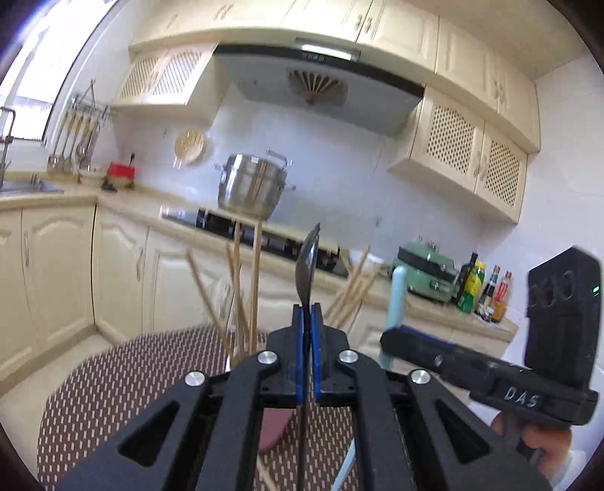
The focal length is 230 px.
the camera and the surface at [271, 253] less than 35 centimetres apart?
Nope

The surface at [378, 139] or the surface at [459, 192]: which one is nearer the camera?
surface at [459, 192]

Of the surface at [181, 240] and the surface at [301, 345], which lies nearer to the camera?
surface at [301, 345]

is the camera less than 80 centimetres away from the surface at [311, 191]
Nope

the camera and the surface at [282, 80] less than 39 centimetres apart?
Nope

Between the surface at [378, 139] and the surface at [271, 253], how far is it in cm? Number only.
93.5

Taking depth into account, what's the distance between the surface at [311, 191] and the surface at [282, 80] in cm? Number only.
63.3

